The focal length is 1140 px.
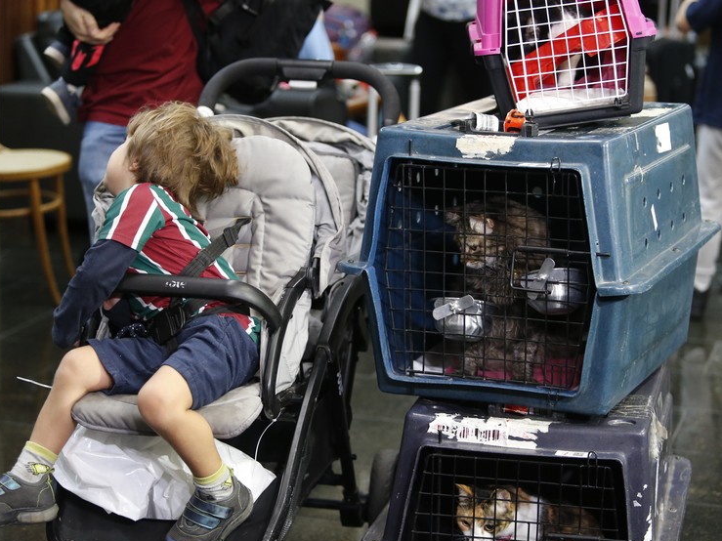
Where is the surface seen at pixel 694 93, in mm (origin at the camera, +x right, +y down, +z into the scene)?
(2033, -1082, 6980)

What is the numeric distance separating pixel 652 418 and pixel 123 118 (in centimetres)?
185

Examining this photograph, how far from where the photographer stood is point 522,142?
2.17m

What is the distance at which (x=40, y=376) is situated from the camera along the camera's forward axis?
412 centimetres

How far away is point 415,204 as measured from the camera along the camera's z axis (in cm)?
249

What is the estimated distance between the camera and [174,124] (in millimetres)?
2479

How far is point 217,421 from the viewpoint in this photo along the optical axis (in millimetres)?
2239

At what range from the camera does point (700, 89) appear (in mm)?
4874

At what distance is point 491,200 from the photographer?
93.5 inches

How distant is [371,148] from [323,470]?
0.81 meters

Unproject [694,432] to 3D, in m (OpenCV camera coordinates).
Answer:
(1.08, 0.52, 3.70)

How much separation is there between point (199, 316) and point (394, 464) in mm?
617

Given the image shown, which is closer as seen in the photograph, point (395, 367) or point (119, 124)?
point (395, 367)

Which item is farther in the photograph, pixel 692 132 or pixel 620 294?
pixel 692 132

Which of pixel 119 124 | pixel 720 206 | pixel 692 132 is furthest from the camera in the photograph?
pixel 720 206

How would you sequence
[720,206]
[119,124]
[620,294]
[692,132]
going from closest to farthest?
1. [620,294]
2. [692,132]
3. [119,124]
4. [720,206]

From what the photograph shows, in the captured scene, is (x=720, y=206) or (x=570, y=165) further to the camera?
(x=720, y=206)

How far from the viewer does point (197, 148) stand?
2495 mm

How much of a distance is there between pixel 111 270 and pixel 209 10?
4.63ft

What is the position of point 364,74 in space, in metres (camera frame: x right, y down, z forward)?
(0.01, -0.50, 2.94)

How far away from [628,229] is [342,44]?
19.1ft

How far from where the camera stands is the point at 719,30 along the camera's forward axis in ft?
15.3

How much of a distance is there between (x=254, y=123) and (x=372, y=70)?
0.39 m
